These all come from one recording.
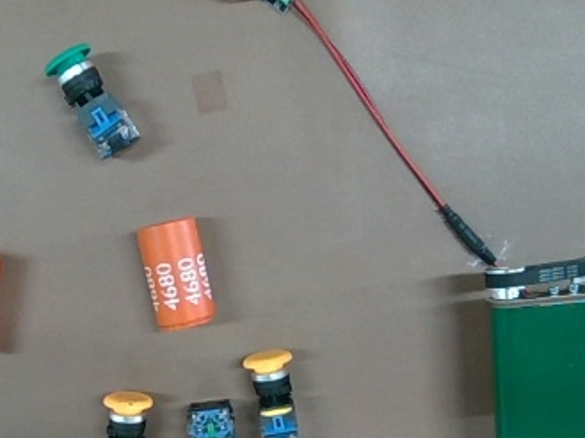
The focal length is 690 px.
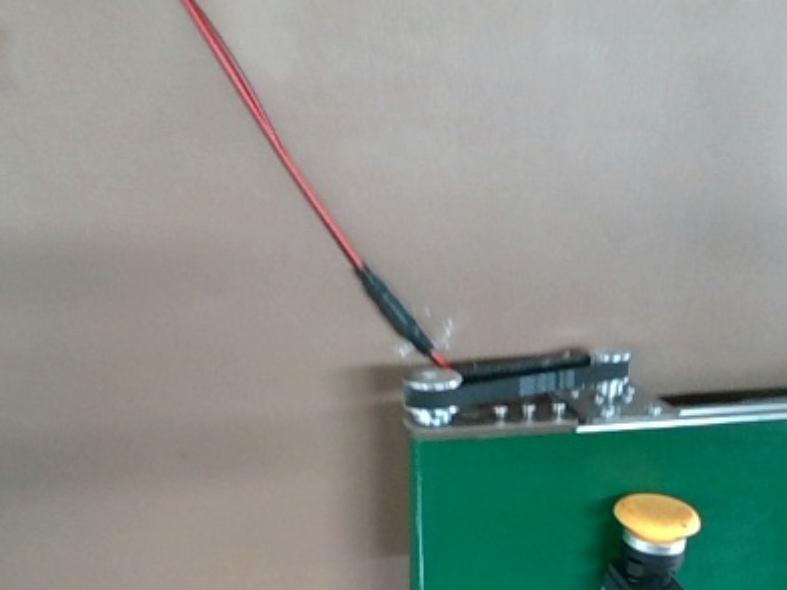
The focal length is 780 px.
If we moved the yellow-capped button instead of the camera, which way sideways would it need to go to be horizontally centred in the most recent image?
left
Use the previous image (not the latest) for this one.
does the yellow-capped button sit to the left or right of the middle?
left
